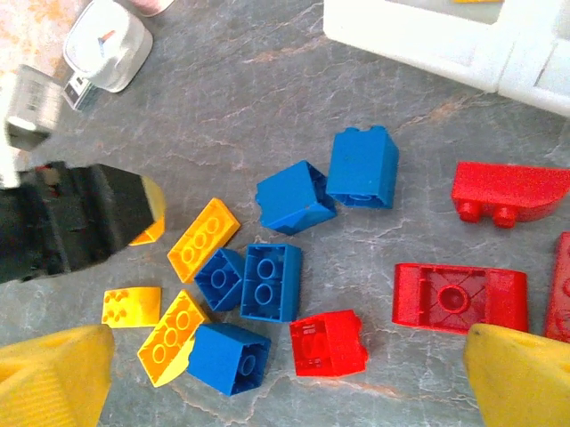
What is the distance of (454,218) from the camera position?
0.640ft

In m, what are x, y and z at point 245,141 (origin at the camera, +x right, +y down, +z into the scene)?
(-0.036, -0.057, 0.291)

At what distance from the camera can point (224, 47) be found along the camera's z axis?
33.6 centimetres

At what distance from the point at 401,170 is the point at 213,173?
160mm

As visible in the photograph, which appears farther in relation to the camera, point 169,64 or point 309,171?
point 169,64

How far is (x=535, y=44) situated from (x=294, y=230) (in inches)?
6.35

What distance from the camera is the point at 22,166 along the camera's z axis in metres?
0.507

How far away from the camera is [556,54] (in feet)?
0.489

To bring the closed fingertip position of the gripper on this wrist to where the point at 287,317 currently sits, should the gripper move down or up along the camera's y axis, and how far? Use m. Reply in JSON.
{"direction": "down", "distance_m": 0.030}

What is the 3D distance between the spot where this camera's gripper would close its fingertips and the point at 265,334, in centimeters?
15.3

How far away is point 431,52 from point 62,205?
0.220 meters

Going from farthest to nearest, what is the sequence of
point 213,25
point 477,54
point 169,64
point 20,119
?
point 169,64 → point 213,25 → point 20,119 → point 477,54

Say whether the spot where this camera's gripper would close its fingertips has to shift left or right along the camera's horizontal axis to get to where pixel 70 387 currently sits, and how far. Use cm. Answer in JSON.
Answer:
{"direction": "left", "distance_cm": 4.8}

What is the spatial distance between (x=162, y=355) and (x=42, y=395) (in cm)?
20.2

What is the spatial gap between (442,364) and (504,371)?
0.116 m

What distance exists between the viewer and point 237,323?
0.251 meters

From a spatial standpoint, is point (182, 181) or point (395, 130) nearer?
point (395, 130)

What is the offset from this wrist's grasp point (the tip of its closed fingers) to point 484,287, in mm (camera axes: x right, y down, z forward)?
(92, 1, 70)

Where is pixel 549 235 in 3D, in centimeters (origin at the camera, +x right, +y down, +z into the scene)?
(12.9, 1.2, 17.1)

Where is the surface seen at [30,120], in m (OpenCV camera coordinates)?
(-0.159, -0.055, 0.212)

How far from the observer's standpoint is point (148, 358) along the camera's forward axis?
0.256 meters

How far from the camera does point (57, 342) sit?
80 millimetres

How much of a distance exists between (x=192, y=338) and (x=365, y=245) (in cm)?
13.6

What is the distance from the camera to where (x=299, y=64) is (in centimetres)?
28.2

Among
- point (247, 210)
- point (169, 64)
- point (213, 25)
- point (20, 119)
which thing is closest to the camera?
point (20, 119)

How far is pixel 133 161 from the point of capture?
367 mm

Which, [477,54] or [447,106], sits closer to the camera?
[477,54]
